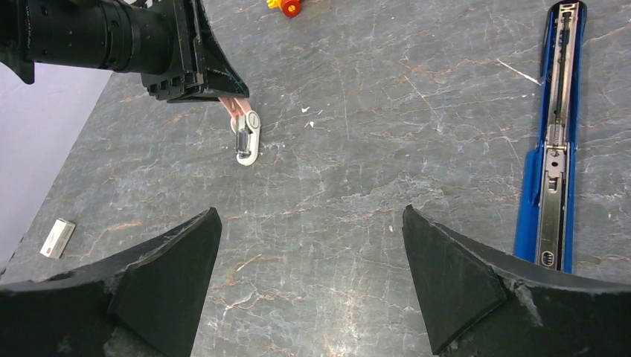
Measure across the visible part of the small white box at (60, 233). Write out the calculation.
Actual size ≈ 5.7 cm
Endpoints: (48, 256), (67, 221)
Size in pixels = √((67 - 48)² + (256 - 221)²) = 40 px
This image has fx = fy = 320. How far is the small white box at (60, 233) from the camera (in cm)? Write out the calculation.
Depth = focal length · actual size / size in pixels = 320 · 5.7 / 40 = 45.6 cm
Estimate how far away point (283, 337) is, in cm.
29.9
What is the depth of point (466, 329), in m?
0.088
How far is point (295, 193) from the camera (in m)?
0.354
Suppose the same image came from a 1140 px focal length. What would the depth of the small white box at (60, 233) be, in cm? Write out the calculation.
Depth = focal length · actual size / size in pixels = 1140 · 5.7 / 40 = 162.4 cm
